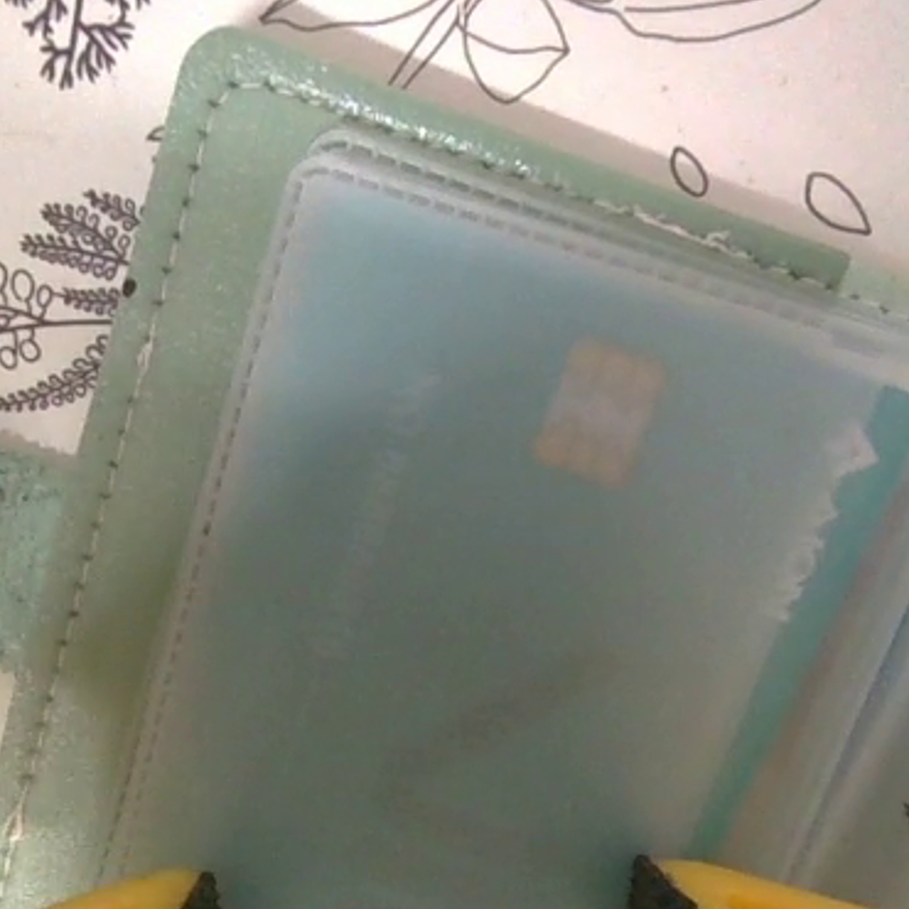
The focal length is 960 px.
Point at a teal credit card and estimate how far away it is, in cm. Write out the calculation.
Location: (546, 497)
Opposite edges: (184, 568), (775, 735)
Apparent size = √((775 − 184)² + (735 − 568)²) = 614 px
Physical size ≈ 5.9 cm
Distance from the camera = focal length × physical size / apparent size = 960 × 5.9 / 614 = 9.2 cm
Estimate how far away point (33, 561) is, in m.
0.094
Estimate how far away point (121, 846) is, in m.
0.098
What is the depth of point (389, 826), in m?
0.094
